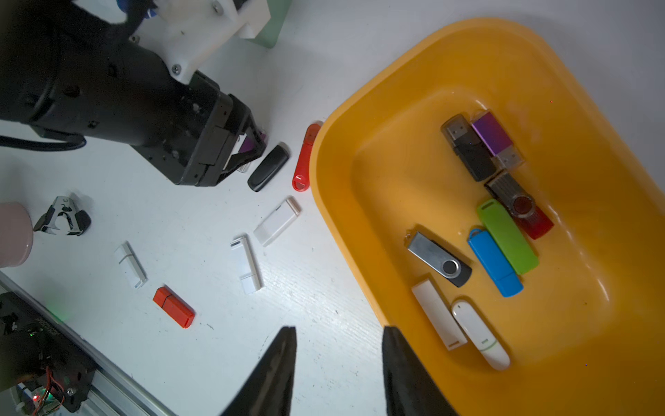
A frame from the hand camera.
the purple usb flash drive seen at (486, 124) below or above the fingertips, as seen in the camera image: above
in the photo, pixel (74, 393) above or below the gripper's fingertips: below
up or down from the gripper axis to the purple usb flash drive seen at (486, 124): up
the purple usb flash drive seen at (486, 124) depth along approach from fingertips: 133 mm
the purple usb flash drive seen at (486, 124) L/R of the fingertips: right
